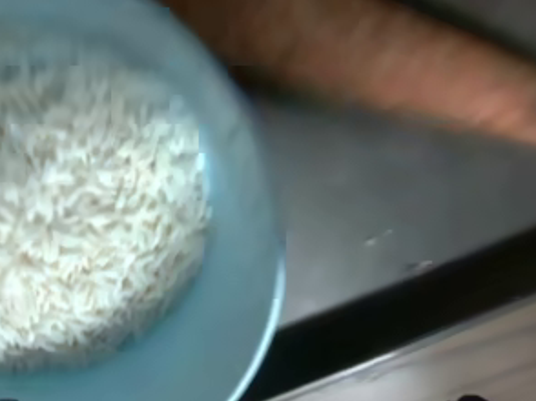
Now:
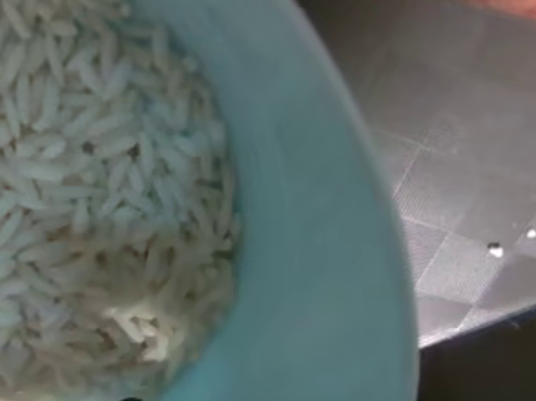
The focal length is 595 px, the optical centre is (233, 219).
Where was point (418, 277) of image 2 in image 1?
[325, 261]
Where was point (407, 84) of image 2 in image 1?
[310, 138]
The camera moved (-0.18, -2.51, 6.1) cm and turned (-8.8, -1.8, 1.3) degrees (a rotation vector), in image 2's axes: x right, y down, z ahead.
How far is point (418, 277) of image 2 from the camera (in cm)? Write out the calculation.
Match in image 1: (325, 261)
Lens distortion: small
With the camera's turn undone = (325, 261) rotated by (8.8, 1.8, -1.3) degrees = (344, 167)
Shift in y = 167 - 277 = -110 px
Pixels from centre = 167 - 219 = -52 px
Depth = (focal length * move down - pixels from centre * move ahead) / shift = (595 * (-2.51) - (-52) * 6.1) / (-110) = (-1493.45 - (-317.2)) / (-110) = -1176.25 / (-110) = 10.7 cm
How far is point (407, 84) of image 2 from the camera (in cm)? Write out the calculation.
Match in image 1: (310, 138)
Lens distortion: small
With the camera's turn undone = (310, 138) rotated by (8.8, 1.8, -1.3) degrees = (329, 40)
Shift in x = 329 - 407 = -78 px
Pixels from centre = 329 - 233 = 96 px
Depth = (focal length * move right - pixels from centre * move ahead) / shift = (595 * (-0.18) - 96 * 6.1) / (-78) = (-107.1 - 585.6) / (-78) = -692.7 / (-78) = 8.9 cm
